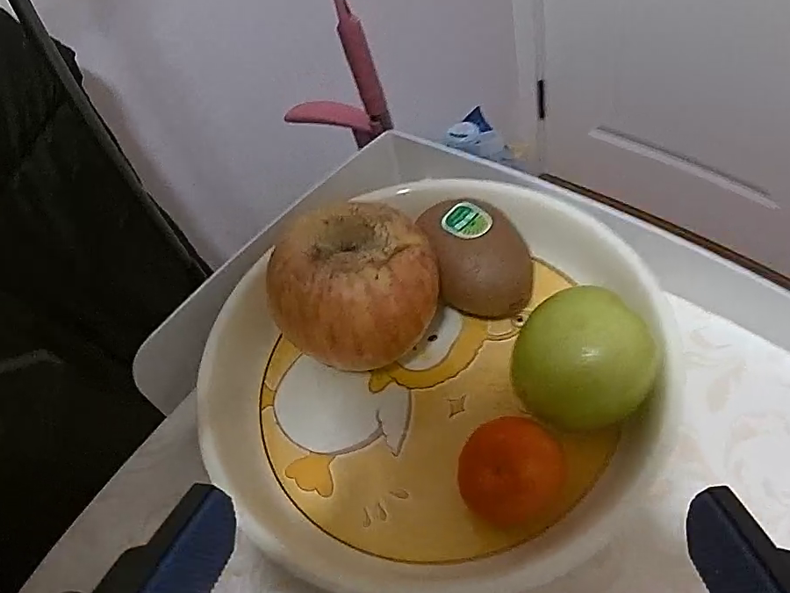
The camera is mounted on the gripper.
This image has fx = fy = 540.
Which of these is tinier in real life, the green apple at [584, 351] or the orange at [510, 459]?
orange
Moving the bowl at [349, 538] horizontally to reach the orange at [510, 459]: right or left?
right
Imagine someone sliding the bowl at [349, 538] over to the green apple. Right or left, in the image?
right
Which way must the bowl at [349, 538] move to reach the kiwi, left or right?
right
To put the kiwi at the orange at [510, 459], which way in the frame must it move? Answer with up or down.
down
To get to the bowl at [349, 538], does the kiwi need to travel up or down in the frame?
down
